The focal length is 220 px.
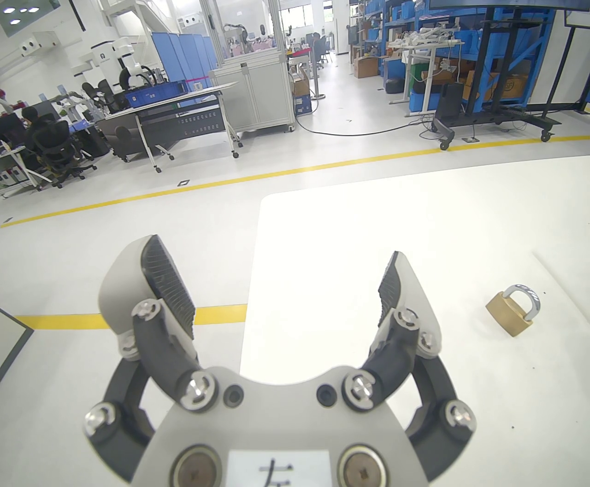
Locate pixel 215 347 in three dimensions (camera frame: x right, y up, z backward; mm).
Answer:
(-361, -518, -1094)

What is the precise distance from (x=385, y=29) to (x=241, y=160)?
3.990 m

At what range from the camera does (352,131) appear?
2772 mm

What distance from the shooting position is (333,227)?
16.54 inches

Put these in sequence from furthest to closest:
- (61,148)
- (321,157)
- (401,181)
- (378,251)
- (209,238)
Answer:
1. (61,148)
2. (321,157)
3. (209,238)
4. (401,181)
5. (378,251)

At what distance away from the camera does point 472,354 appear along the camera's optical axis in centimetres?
23.8

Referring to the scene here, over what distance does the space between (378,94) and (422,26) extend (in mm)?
1120

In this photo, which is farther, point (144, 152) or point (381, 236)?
point (144, 152)

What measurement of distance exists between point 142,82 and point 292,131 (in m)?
2.366

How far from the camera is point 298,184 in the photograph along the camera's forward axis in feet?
6.799

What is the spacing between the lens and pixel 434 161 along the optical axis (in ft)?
6.345

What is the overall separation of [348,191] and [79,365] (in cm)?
162.7

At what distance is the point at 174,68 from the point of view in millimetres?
4752

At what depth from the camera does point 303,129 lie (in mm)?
3109

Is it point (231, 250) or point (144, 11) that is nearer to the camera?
point (231, 250)

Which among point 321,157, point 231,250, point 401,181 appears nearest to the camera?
point 401,181

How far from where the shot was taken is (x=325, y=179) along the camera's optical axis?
2.053 metres

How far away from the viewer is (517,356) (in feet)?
0.743

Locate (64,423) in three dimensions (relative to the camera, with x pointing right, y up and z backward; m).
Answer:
(-1.062, -0.851, -0.925)

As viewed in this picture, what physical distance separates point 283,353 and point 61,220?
3.439m

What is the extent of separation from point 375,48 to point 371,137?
3.951m

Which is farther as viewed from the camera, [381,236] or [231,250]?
[231,250]

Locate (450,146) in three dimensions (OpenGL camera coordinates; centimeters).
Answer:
(156.2, 93.8, -203.4)
